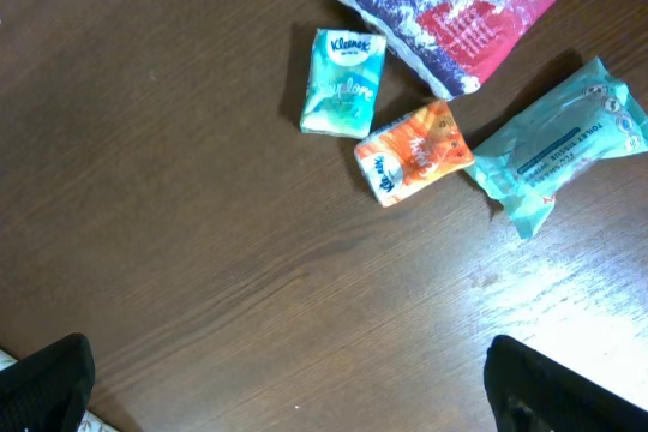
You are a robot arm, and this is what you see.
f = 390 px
How deep is the teal wipes packet @ [587, 125] relative to the fingertips, in the gripper's pointing direction?
Answer: 20.0 centimetres
Where's the teal wipes packet @ [587, 125] relative to the claw, left or right?
Answer: right
